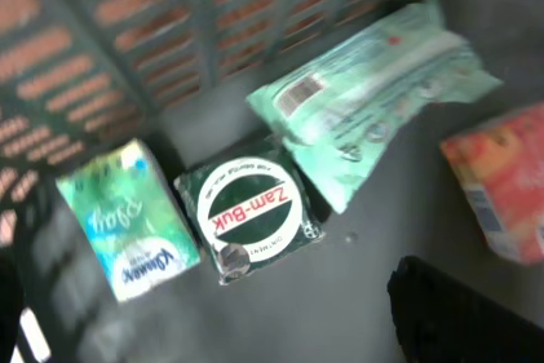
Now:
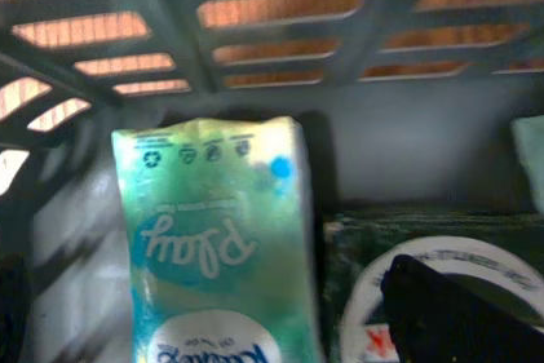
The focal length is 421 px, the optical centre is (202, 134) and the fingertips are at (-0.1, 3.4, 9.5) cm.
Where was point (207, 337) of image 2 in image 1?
[138, 255]
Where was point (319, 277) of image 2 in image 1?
[181, 206]
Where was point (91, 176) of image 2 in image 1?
[54, 215]
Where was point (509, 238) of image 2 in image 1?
[253, 151]
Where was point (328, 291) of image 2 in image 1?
[188, 211]
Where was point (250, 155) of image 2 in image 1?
[123, 165]
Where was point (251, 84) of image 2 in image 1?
[113, 132]
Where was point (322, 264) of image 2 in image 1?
[179, 200]
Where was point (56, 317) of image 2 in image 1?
[65, 300]
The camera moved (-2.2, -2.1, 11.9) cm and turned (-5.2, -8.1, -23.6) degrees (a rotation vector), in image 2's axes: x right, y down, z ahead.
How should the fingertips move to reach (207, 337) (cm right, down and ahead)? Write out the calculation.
Same point in image 1: (138, 255)
Lens distortion: small
Corrected for the turn = (138, 255) rotated by (5.2, 8.1, 23.6) degrees = (163, 191)
Disparity in y = 191 - 337 = -146 px
Pixels from centre = 191 - 134 = 57 px
Depth = (focal length * move down - pixels from centre * move ahead) / disparity = (421 * (-2.1) - 57 * 11.9) / (-146) = (-884.1 - 678.3) / (-146) = -1562.4 / (-146) = 10.7 cm
Right of the camera = (x - centre x) * depth / focal length = (207 - 202) * 10.7 / 421 = 0.1 cm
Down from the camera = (y - centre y) * depth / focal length = (337 - 134) * 10.7 / 421 = 5.2 cm
From the fingertips = (right, down, depth) - fingertips = (0.1, 5.2, 10.7) - (-0.1, 3.4, 9.5) = (0.2, 1.8, 1.2) cm
Between the fingers? no
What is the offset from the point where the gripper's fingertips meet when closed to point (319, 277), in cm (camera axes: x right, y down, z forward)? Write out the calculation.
Same point in image 1: (181, 206)
Lens distortion: small
Corrected for the turn = (181, 206) rotated by (5.2, 8.1, 23.6) degrees = (220, 166)
Disparity in y = 166 - 277 = -111 px
Pixels from centre = 166 - 134 = 32 px
Depth = (focal length * move down - pixels from centre * move ahead) / disparity = (421 * (-2.1) - 32 * 11.9) / (-111) = (-884.1 - 380.8) / (-111) = -1264.9 / (-111) = 11.4 cm
Right of the camera = (x - centre x) * depth / focal length = (319 - 202) * 11.4 / 421 = 3.2 cm
Down from the camera = (y - centre y) * depth / focal length = (277 - 134) * 11.4 / 421 = 3.9 cm
From the fingertips = (right, down, depth) - fingertips = (3.2, 3.9, 11.4) - (-0.1, 3.4, 9.5) = (3.3, 0.5, 1.9) cm
Between the fingers? maybe
